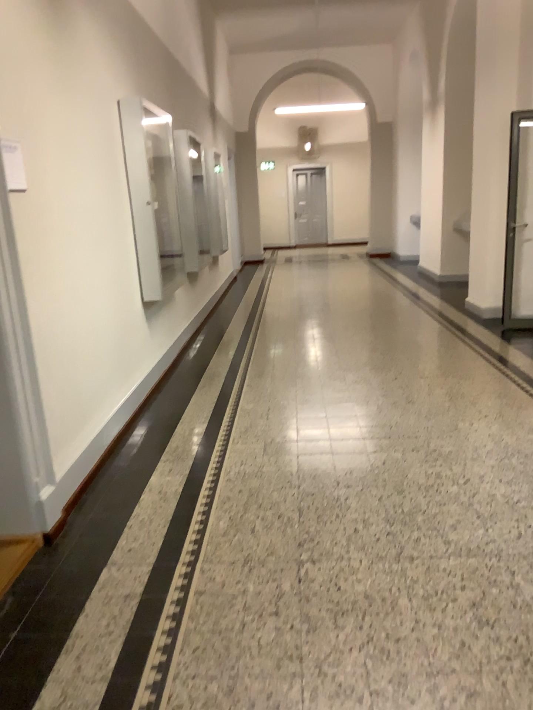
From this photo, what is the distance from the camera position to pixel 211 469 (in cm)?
328

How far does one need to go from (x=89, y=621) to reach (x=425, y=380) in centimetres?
319

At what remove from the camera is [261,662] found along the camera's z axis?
1.88 meters

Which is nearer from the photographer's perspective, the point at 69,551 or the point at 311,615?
the point at 311,615

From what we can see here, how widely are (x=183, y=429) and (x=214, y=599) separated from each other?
1768mm

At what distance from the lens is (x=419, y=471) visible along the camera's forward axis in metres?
3.09

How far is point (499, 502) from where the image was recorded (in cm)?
274

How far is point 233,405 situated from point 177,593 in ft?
7.04

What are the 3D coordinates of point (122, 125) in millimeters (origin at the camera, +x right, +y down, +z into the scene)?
(-1018, -1599, 4105)

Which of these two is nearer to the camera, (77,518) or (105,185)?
(77,518)

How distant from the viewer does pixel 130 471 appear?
3.31m

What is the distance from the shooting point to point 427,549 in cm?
242

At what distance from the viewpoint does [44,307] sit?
277cm

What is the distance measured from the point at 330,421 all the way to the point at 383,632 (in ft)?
6.42

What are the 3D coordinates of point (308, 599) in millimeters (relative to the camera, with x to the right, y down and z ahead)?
(150, 910, 2166)

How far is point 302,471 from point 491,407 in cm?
153

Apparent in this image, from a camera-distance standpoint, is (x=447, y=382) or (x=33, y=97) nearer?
(x=33, y=97)

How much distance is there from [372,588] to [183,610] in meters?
0.71

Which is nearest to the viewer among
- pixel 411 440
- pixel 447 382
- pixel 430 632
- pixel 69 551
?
pixel 430 632

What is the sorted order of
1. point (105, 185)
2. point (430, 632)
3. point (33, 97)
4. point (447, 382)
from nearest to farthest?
point (430, 632)
point (33, 97)
point (105, 185)
point (447, 382)

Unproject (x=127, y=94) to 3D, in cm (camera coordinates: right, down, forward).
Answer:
(-102, -190, 429)

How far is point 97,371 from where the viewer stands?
3.53 metres

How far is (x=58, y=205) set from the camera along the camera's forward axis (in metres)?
3.00
